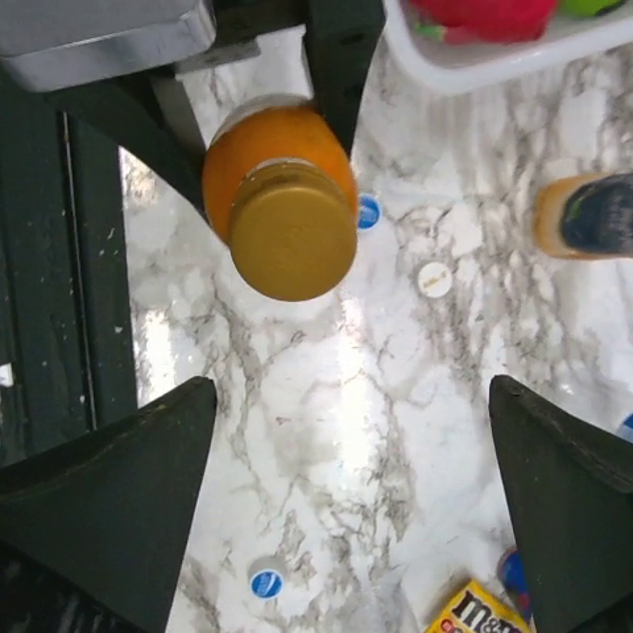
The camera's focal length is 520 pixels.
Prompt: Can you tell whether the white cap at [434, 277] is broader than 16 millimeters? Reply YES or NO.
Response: YES

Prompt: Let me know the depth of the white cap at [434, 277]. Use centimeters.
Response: 40.8 centimeters

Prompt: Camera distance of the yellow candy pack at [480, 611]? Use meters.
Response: 0.460 meters

